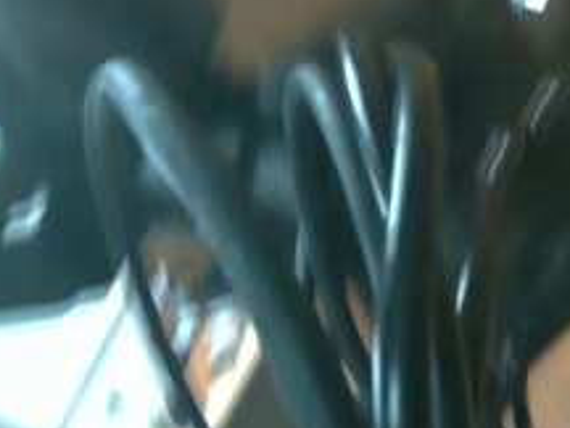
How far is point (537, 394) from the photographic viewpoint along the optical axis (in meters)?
0.518

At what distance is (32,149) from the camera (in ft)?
0.839

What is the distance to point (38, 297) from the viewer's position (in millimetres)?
288

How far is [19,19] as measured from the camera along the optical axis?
0.226 metres

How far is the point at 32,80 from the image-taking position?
0.238 m

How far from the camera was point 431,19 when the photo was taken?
0.616 feet

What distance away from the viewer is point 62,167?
0.845 ft

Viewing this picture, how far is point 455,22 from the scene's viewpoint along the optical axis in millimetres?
187

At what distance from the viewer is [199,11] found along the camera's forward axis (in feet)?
0.754
